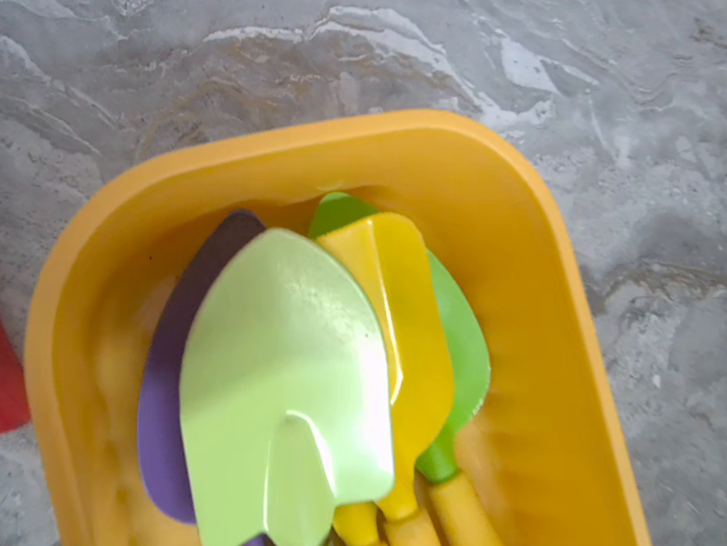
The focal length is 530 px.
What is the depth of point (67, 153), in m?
0.19
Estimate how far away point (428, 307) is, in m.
0.19
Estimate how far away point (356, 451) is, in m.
0.17
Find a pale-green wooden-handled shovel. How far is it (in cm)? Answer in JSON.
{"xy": [283, 389], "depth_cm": 16.1}
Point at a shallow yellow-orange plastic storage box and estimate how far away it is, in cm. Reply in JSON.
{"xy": [576, 454], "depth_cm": 18.7}
